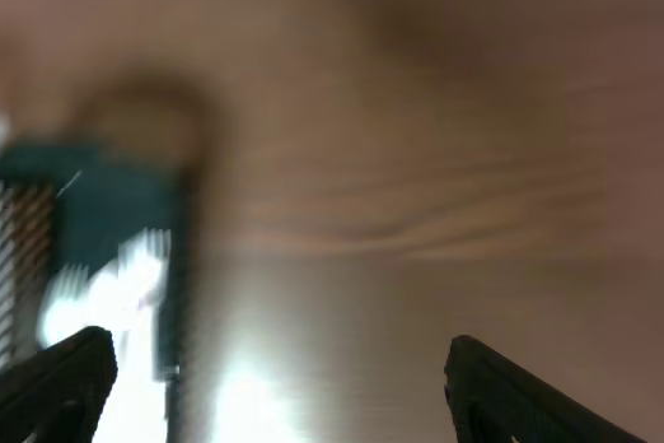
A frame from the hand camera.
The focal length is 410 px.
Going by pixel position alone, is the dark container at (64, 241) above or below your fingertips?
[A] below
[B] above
[B]
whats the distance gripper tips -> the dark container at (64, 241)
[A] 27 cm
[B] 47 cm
[A]
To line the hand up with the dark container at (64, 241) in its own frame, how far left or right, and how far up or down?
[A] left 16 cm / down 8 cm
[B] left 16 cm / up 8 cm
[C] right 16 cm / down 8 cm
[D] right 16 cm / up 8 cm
[A]
